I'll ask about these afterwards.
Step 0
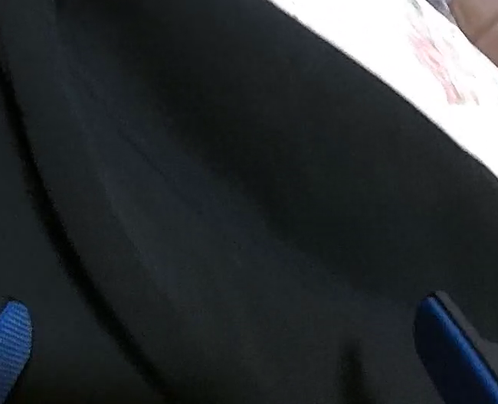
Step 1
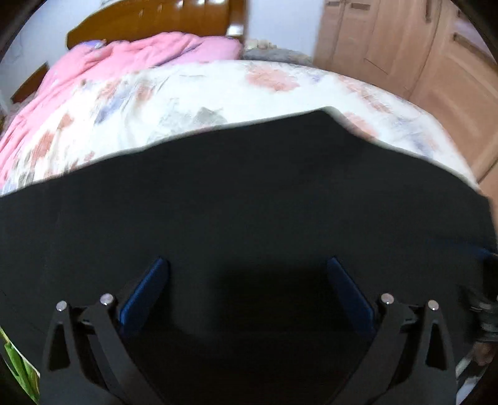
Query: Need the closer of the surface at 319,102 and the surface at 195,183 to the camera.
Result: the surface at 195,183
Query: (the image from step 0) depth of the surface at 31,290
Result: about 11.3 cm
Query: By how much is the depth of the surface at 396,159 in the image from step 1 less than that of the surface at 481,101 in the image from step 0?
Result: 20.2 cm
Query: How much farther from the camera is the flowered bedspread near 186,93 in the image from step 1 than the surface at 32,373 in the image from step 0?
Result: 12.4 cm
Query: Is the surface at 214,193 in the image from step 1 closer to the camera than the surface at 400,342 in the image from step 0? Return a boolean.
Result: true
